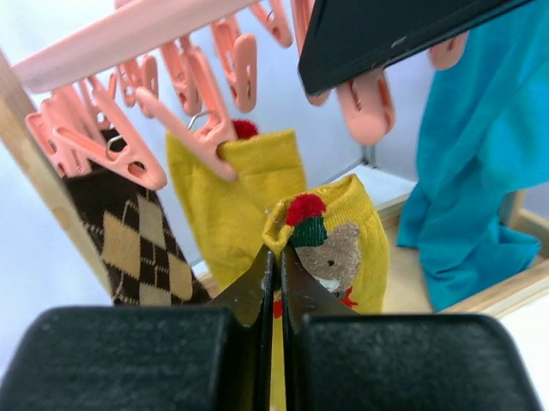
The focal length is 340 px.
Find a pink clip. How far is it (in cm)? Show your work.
Pixel: (364, 98)
Edges: (344, 116), (392, 101)
Span in the image = √((392 - 344)² + (116 - 101)²) = 50 px
True span ≈ 1.7 cm
Depth = focal length × true span / span in the image = 340 × 1.7 / 50 = 11.6 cm
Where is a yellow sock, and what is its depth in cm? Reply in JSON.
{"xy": [226, 213], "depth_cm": 19.5}
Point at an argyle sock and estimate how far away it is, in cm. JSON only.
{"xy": [121, 213], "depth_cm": 24.2}
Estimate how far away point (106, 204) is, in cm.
23.2
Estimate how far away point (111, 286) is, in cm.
24.4
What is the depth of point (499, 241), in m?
0.479
